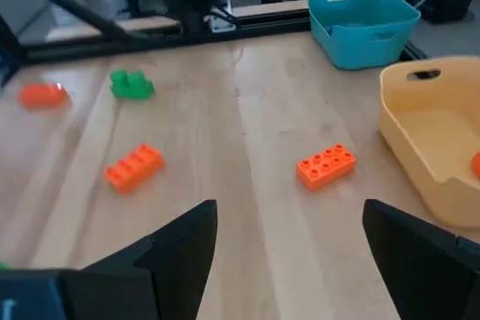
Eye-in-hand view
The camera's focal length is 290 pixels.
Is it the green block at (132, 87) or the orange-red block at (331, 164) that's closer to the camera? Looks like the orange-red block.
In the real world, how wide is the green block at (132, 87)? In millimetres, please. It measures about 40 millimetres.
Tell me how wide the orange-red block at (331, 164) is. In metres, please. 0.034 metres, roughly.
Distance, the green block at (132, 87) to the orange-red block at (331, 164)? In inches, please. About 13.1 inches, straight-line.
